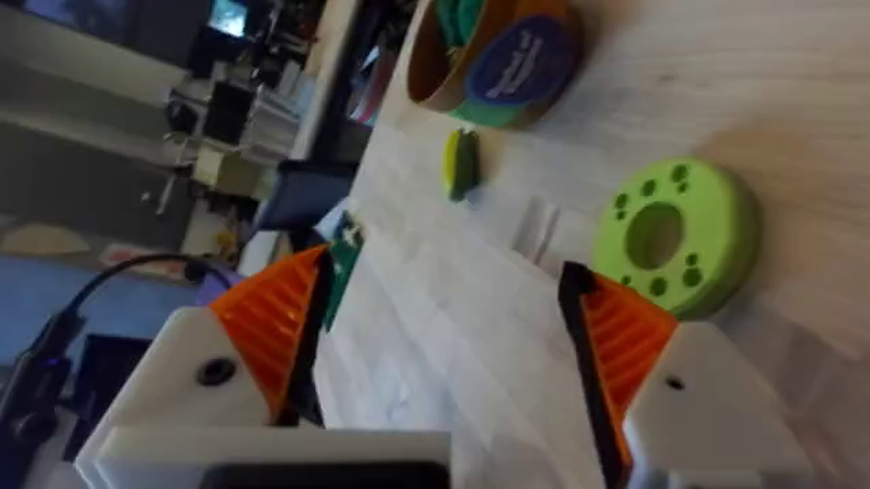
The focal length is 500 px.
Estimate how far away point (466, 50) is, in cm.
35.3
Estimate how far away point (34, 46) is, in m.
5.25
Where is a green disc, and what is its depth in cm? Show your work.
Pixel: (677, 228)
Opposite edges: (614, 195), (748, 270)
Size in the image = √((748 − 614)² + (270 − 195)²) = 154 px
Physical size ≈ 8.6 cm
Depth = focal length × physical size / size in the image = 500 × 8.6 / 154 = 27.9 cm
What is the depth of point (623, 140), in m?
0.33
